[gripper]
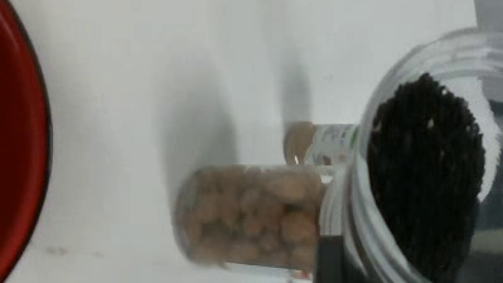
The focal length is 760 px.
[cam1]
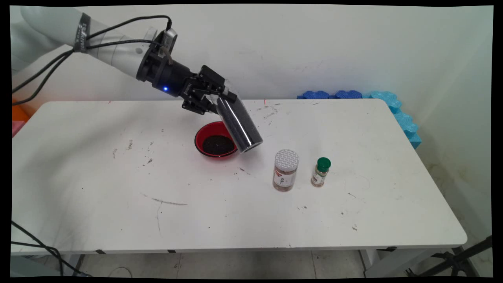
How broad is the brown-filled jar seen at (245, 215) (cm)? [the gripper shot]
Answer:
Approximately 5.5 cm.
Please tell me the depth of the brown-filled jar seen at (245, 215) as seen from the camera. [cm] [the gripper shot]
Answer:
Approximately 41.6 cm.
